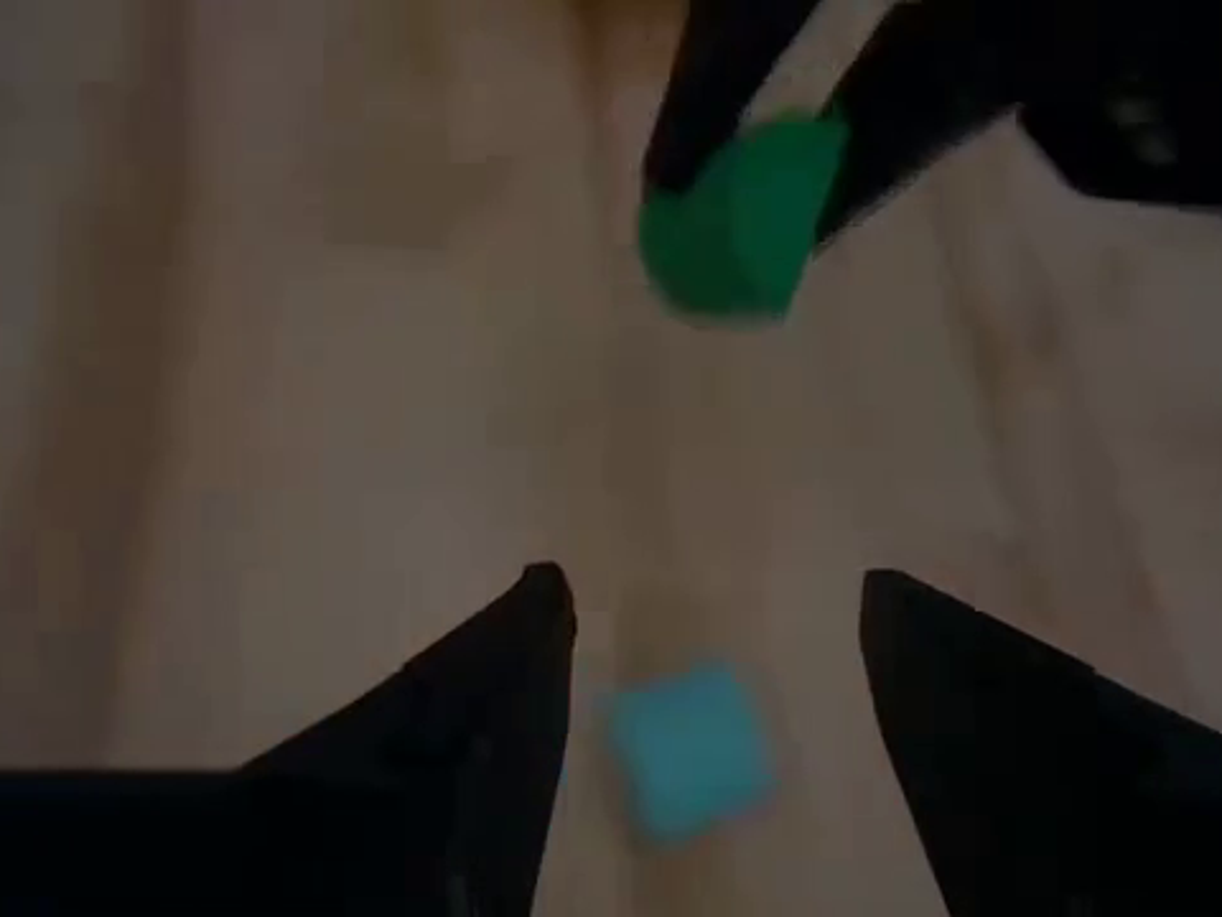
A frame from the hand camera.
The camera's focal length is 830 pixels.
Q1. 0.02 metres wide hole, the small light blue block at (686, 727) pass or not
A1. no

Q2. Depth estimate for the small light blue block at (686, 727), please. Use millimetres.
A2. 185 millimetres

